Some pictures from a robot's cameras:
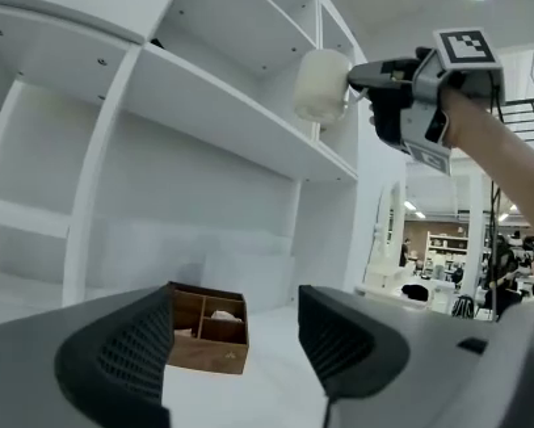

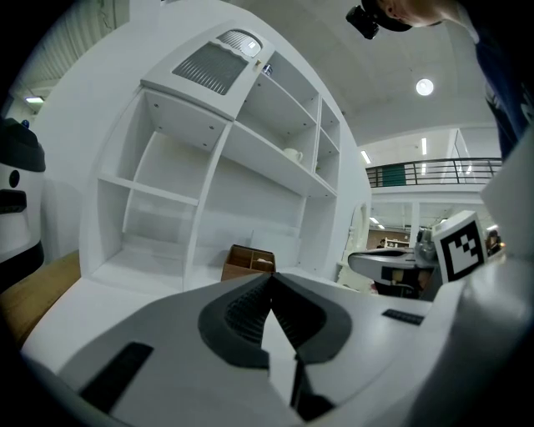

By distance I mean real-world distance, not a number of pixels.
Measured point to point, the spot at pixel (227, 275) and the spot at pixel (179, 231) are 10.9 inches apart.
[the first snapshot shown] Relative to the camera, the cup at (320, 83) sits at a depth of 9.6 inches.
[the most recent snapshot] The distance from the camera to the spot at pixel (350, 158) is 56.3 inches.
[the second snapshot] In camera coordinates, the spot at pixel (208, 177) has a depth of 11.4 inches.
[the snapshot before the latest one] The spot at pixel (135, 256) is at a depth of 17.2 inches.
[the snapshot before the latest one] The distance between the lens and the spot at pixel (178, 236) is 20.2 inches.
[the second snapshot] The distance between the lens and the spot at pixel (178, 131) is 13.8 inches.
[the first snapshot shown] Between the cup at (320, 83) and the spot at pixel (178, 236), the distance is 19.2 inches.
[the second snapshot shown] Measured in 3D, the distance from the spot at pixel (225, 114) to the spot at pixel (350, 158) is 68.0 inches.
